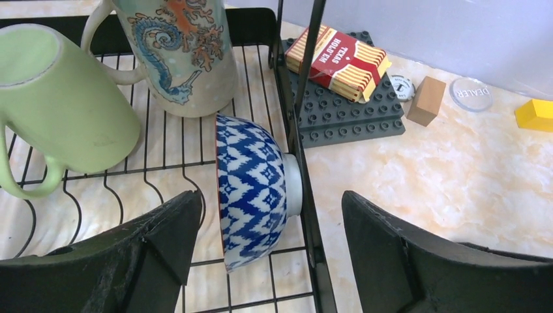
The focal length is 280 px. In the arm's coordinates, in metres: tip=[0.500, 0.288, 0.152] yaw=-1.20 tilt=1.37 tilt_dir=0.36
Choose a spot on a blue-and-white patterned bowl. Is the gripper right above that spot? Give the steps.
Blue-and-white patterned bowl: at (252, 189)
Spot straight below the gripper: (268, 210)
Gap right in the image ≈ -0.009 m
Gap up in the image ≈ 0.009 m
Image right, in the arm's axes = (cos(yaw), sin(yaw)) = (cos(-1.20), sin(-1.20)) = (0.362, -0.932)
Image up, in the arm's axes = (-sin(yaw), cos(yaw)) = (0.932, 0.362)
Move = gap right × image right + gap up × image up = -0.009 × (0.362, -0.932) + 0.009 × (0.932, 0.362) = (0.005, 0.012) m
New position = tip + move = (0.500, 0.288) + (0.005, 0.012) = (0.505, 0.300) m
Length of the move = √(0.005² + 0.012²) = 0.013 m
Lined up (within 0.02 m)? 0.013 < 0.02, so yes
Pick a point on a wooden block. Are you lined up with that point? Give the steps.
Wooden block: at (428, 102)
Spot straight below the gripper: (268, 210)
Gap right in the image ≈ 0.179 m
Gap up in the image ≈ 0.150 m
Image right, in the arm's axes = (cos(yaw), sin(yaw)) = (cos(-1.20), sin(-1.20)) = (0.362, -0.932)
Image up, in the arm's axes = (-sin(yaw), cos(yaw)) = (0.932, 0.362)
Move = gap right × image right + gap up × image up = 0.179 × (0.362, -0.932) + 0.150 × (0.932, 0.362) = (0.205, -0.113) m
New position = tip + move = (0.500, 0.288) + (0.205, -0.113) = (0.705, 0.175) m
Length of the move = √(0.205² + (-0.113)²) = 0.234 m
Lined up (within 0.02 m)? 0.234 ≥ 0.02, so no
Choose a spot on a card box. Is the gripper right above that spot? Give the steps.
Card box: at (339, 62)
Spot straight below the gripper: (268, 210)
Gap right in the image ≈ 0.076 m
Gap up in the image ≈ 0.181 m
Image right, in the arm's axes = (cos(yaw), sin(yaw)) = (cos(-1.20), sin(-1.20)) = (0.362, -0.932)
Image up, in the arm's axes = (-sin(yaw), cos(yaw)) = (0.932, 0.362)
Move = gap right × image right + gap up × image up = 0.076 × (0.362, -0.932) + 0.181 × (0.932, 0.362) = (0.196, -0.005) m
New position = tip + move = (0.500, 0.288) + (0.196, -0.005) = (0.696, 0.283) m
Length of the move = √(0.196² + (-0.005)²) = 0.196 m
Lined up (within 0.02 m)? 0.196 ≥ 0.02, so no
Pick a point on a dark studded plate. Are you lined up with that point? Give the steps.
Dark studded plate: at (345, 114)
Spot straight below the gripper: (268, 210)
Gap right in the image ≈ 0.083 m
Gap up in the image ≈ 0.131 m
Image right, in the arm's axes = (cos(yaw), sin(yaw)) = (cos(-1.20), sin(-1.20)) = (0.362, -0.932)
Image up, in the arm's axes = (-sin(yaw), cos(yaw)) = (0.932, 0.362)
Move = gap right × image right + gap up × image up = 0.083 × (0.362, -0.932) + 0.131 × (0.932, 0.362) = (0.152, -0.030) m
New position = tip + move = (0.500, 0.288) + (0.152, -0.030) = (0.652, 0.258) m
Length of the move = √(0.152² + (-0.030)²) = 0.155 m
Lined up (within 0.02 m)? 0.155 ≥ 0.02, so no
